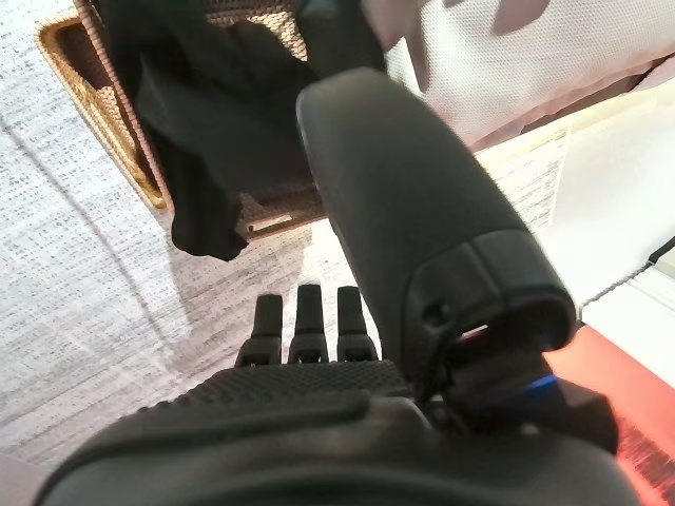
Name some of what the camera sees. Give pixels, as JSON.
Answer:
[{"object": "basket", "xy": [100, 117]}, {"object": "dark cloth", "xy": [199, 199]}]

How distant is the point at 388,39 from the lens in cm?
45.4

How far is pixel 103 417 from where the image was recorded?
3.180 feet

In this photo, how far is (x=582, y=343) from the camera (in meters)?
2.26
